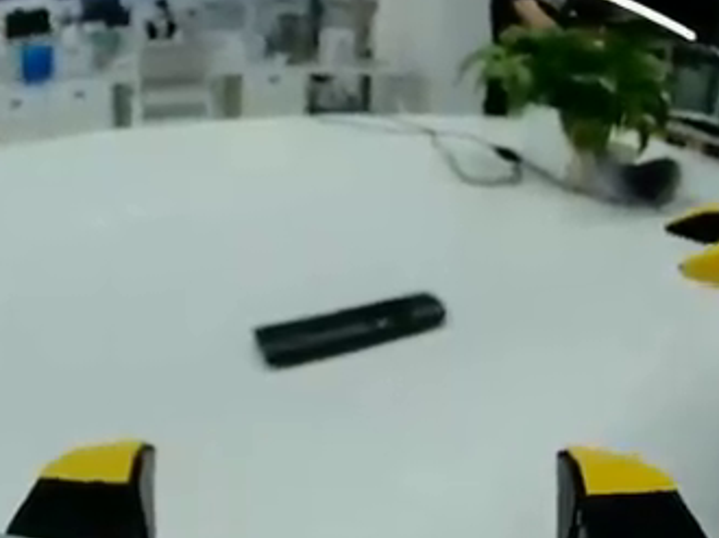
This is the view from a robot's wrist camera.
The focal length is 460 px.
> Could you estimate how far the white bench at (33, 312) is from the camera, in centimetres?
Around 32.6 cm.
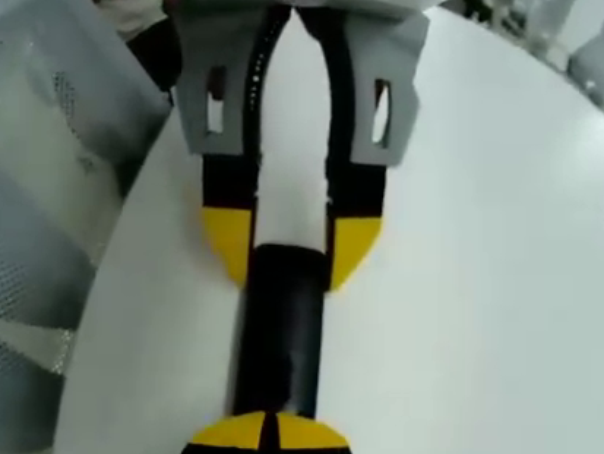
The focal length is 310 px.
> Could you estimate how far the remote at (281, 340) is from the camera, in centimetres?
Around 13.7 cm.
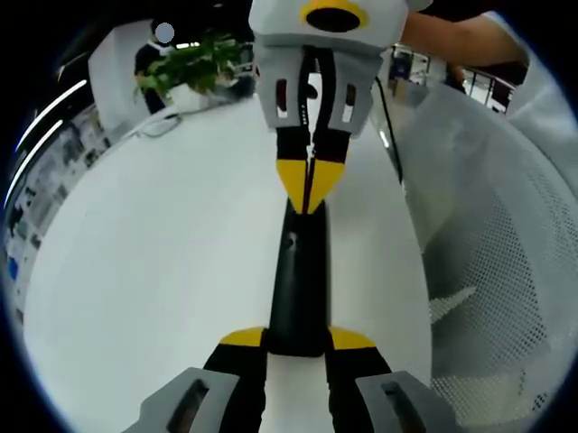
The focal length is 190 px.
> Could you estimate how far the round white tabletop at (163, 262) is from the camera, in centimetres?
Around 16.1 cm.
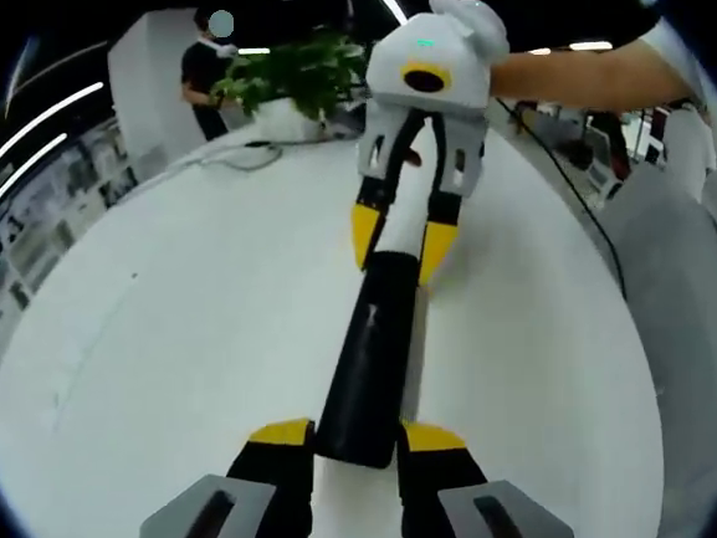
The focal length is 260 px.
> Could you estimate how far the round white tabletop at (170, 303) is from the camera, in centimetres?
Around 22.5 cm.
